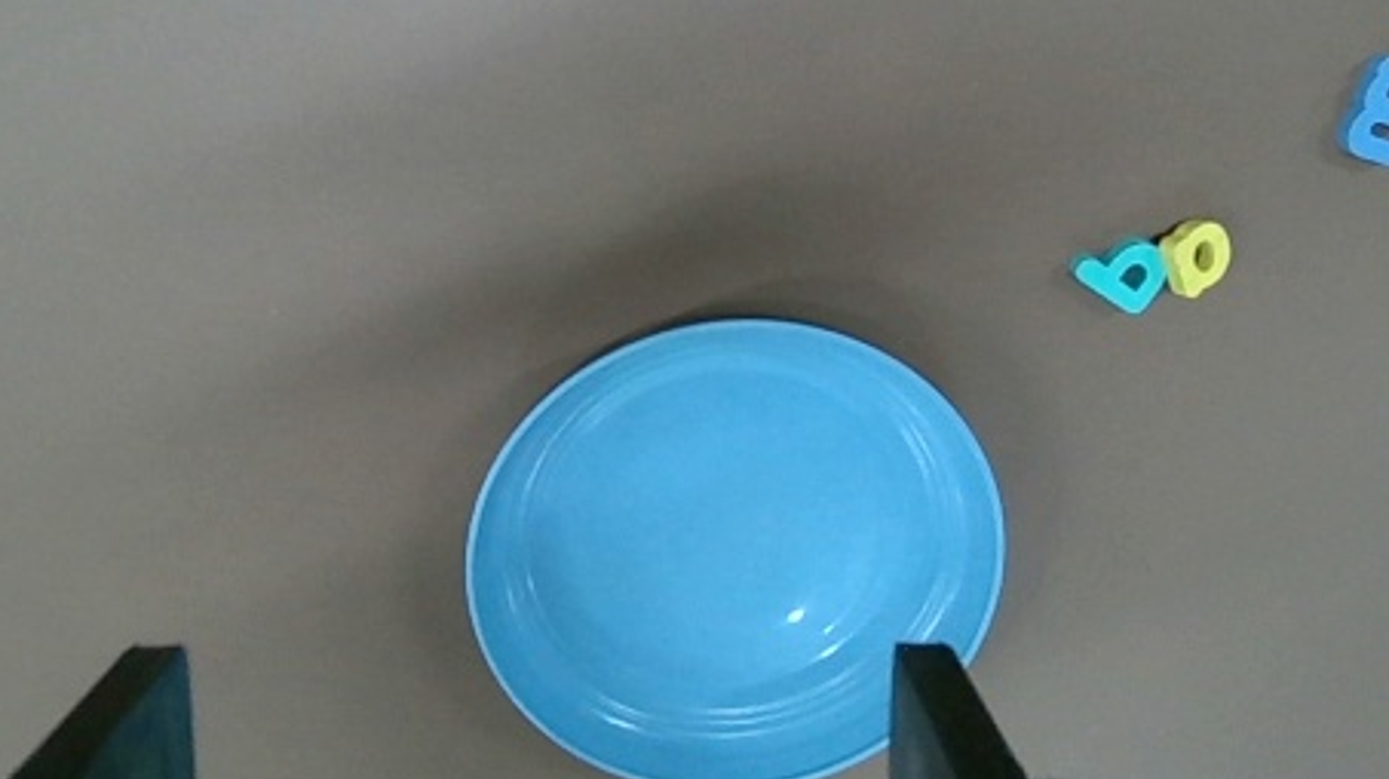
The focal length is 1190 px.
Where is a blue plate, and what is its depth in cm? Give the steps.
Pixel: (743, 507)
Opposite edges: (554, 737), (910, 368)
Span in pixels = sqrt((910 - 554)^2 + (737 - 368)^2) = 513 px
Real span: about 19.5 cm
Depth = focal length * real span / span in pixels = 1190 * 19.5 / 513 = 45.2 cm
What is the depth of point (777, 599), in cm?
45.9
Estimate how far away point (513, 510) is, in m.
0.437
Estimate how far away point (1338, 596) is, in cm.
47.6
